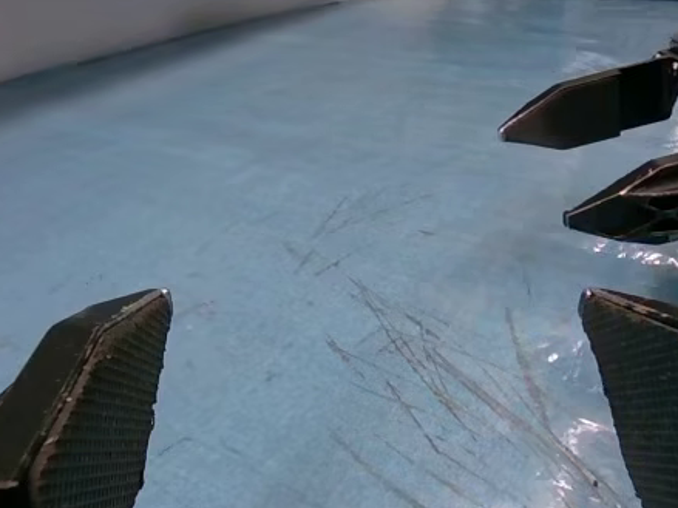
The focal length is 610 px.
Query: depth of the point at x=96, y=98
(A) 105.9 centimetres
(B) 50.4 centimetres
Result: B
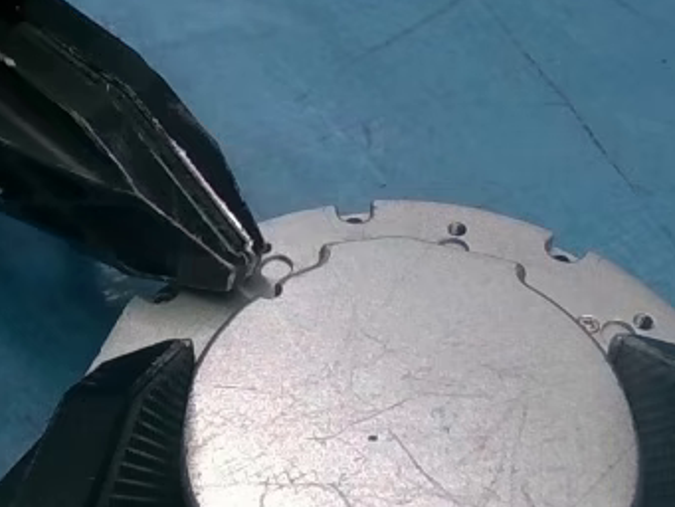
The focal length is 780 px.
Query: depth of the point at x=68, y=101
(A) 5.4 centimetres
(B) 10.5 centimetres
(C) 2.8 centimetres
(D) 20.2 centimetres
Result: B
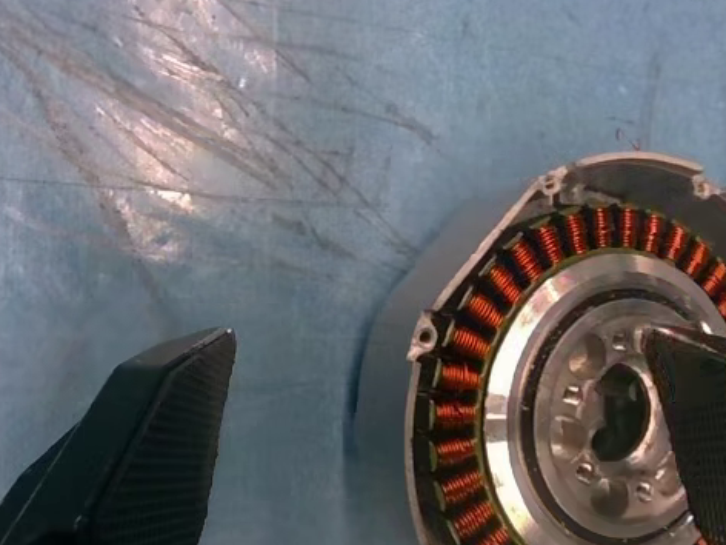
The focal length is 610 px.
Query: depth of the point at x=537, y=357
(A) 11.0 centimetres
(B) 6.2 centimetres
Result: A
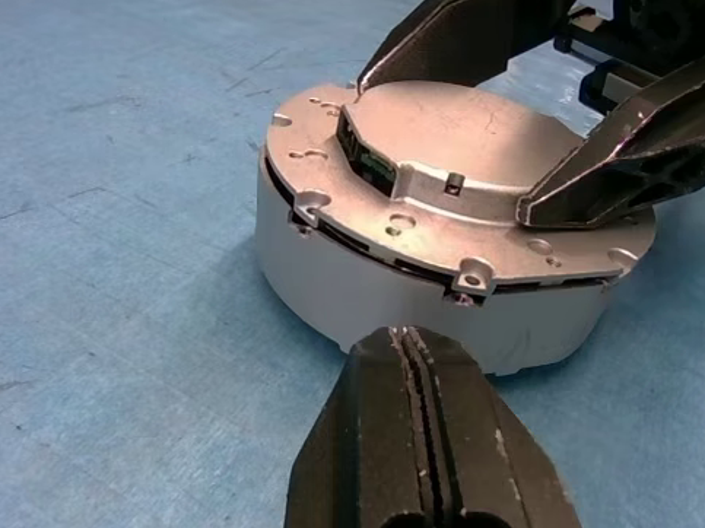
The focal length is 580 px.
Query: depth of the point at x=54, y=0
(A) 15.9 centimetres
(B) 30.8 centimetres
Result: B
